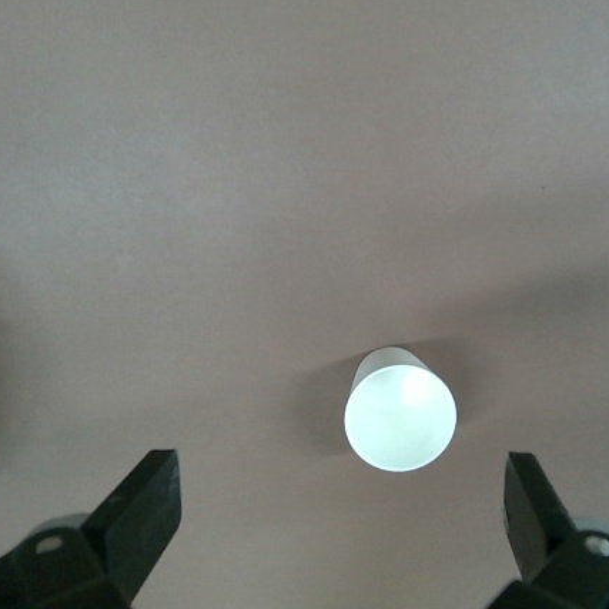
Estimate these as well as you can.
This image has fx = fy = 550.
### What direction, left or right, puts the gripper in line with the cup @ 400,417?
Right.

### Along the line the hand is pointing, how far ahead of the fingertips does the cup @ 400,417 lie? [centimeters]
~21.2 cm.

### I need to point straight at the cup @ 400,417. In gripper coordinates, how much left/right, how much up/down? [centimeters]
Right by 2.6 cm, down by 5.6 cm.

